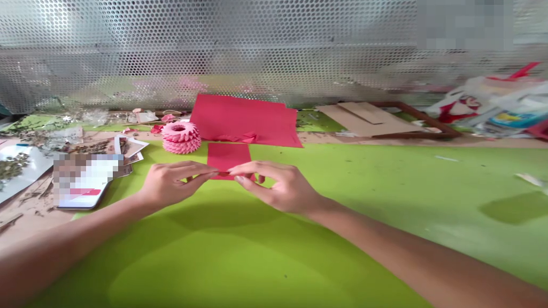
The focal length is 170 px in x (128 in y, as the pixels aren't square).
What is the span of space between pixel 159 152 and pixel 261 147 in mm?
268

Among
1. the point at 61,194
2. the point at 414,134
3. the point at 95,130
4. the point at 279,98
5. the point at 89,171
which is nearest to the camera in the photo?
the point at 61,194

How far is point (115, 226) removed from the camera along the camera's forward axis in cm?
18.1

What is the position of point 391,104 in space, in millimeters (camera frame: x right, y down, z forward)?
(386, -243, 819)

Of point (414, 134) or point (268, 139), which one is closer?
point (268, 139)

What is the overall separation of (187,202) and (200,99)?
43.1 centimetres

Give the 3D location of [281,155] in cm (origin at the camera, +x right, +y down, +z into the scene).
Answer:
(1.5, 0.6, 47.2)

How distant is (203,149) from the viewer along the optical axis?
0.418m

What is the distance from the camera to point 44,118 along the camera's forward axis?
0.291 m

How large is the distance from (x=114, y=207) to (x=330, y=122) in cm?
66.9

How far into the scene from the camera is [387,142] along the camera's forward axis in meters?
0.638

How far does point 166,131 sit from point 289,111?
1.345ft

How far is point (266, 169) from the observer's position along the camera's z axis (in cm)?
25.9

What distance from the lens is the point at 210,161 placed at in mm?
387

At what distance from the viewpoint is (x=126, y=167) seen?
298 millimetres

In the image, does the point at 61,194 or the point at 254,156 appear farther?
the point at 254,156

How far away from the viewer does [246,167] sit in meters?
0.262

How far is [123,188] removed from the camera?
0.265m

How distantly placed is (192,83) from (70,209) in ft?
2.853

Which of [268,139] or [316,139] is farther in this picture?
[316,139]

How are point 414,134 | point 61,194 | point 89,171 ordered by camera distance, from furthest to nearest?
point 414,134, point 89,171, point 61,194

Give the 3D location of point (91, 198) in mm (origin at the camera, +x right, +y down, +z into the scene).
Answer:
(-316, 116, 218)

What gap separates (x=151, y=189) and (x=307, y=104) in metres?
0.671
